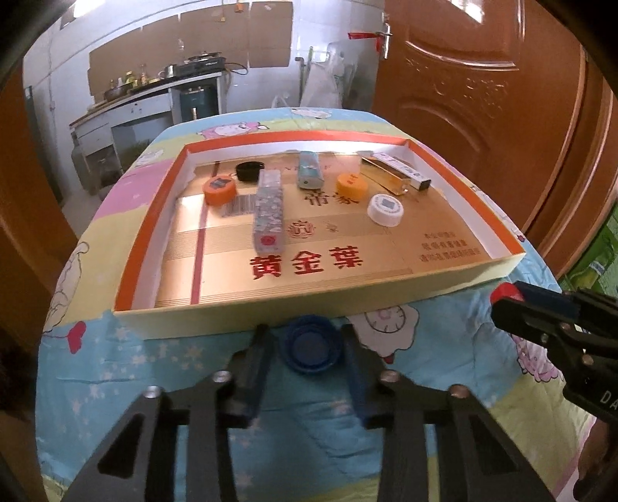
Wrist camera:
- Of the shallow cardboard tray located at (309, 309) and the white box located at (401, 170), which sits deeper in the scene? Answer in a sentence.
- The white box lies farther out.
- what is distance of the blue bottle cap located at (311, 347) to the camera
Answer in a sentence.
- The camera is 118 mm from the blue bottle cap located at (311, 347).
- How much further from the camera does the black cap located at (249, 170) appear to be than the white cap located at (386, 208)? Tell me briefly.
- 30 mm more distance.
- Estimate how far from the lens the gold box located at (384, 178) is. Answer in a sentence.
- That's 228 mm.
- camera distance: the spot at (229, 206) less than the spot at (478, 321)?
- No.
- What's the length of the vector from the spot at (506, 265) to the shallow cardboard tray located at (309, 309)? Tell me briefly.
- ~164 mm
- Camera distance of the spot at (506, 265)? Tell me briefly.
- Approximately 142 mm.
